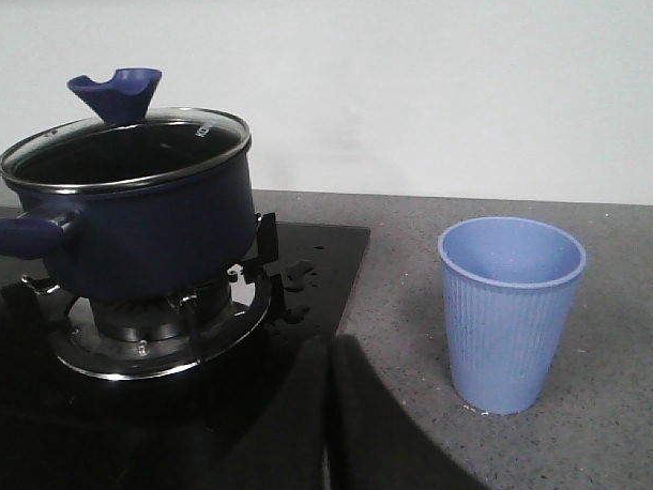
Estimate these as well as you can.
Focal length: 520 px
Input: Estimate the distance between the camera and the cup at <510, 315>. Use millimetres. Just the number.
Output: 279
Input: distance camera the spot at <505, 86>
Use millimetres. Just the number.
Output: 547
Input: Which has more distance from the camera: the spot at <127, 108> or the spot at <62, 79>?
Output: spot at <62, 79>
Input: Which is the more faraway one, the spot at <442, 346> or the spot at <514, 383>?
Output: spot at <442, 346>
